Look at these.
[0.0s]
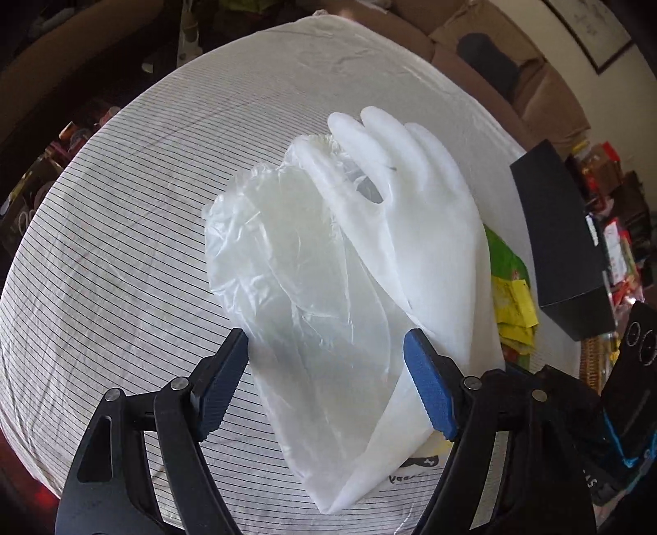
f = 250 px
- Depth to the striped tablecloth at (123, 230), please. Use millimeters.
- 116 millimetres, roughly.
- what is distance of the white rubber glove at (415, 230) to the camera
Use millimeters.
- Roughly 114 millimetres from the viewpoint.
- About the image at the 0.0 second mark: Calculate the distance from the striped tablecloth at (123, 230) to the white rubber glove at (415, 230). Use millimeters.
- Roughly 165 millimetres.
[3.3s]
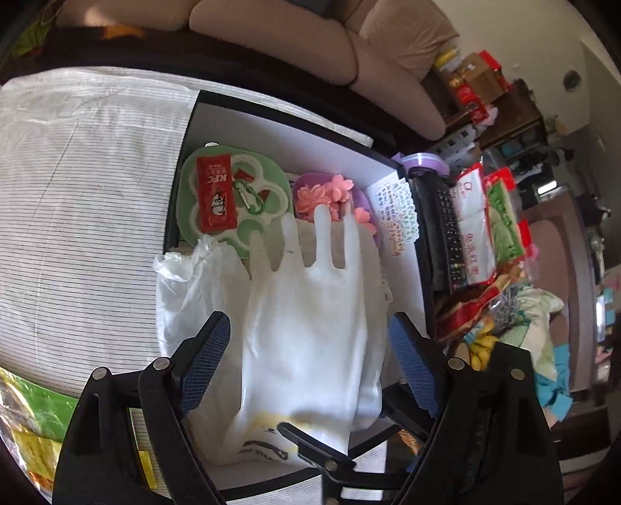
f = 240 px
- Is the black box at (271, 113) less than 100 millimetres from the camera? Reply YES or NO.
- NO
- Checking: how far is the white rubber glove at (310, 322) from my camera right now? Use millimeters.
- Close to 144 millimetres.
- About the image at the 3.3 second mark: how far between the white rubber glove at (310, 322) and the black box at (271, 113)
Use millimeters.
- Roughly 202 millimetres.
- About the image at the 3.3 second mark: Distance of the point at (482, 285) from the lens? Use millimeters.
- The depth is 308 millimetres.
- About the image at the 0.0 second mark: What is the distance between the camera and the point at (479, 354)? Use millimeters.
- Around 126 millimetres.
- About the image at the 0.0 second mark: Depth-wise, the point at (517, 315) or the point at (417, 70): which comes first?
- It looks like the point at (517, 315) is nearer.
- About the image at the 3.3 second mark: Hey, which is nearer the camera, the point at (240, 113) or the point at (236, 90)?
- Looks like the point at (240, 113).
